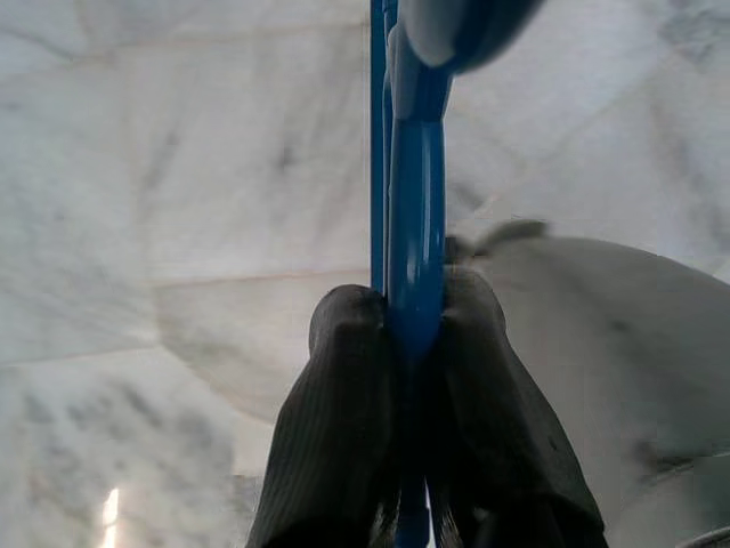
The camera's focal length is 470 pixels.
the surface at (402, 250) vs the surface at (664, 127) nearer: The surface at (402, 250)
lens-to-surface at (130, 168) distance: 62 centimetres
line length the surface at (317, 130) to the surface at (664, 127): 44 centimetres
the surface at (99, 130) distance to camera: 62 centimetres
